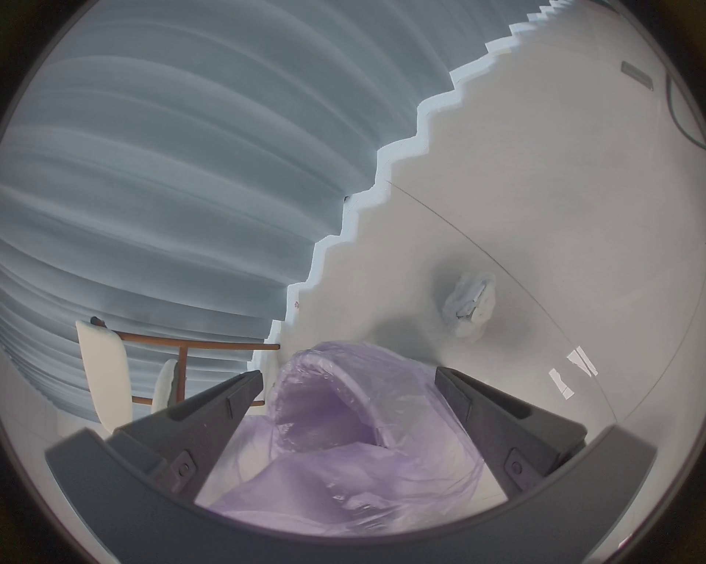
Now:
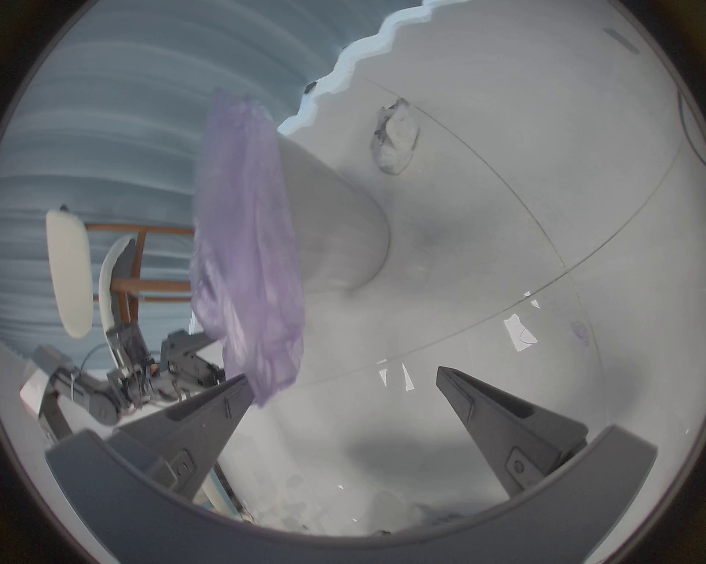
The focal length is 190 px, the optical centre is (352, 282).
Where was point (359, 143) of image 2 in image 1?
[421, 295]
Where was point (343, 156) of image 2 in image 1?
[405, 308]
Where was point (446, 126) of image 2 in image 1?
[521, 285]
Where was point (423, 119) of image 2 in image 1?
[494, 273]
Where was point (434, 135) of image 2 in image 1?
[508, 297]
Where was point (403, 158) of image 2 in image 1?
[478, 331]
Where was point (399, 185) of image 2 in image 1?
[472, 356]
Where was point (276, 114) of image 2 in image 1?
[316, 232]
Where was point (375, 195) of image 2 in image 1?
[446, 364]
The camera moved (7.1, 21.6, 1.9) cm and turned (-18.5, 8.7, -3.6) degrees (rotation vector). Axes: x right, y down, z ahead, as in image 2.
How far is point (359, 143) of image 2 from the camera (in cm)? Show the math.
In image 1: (421, 295)
Lens distortion: too large to triangulate
Depth by eye ≈ 36.3 cm
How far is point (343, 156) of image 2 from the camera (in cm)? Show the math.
In image 1: (405, 308)
Lens distortion: too large to triangulate
Depth by eye ≈ 38.7 cm
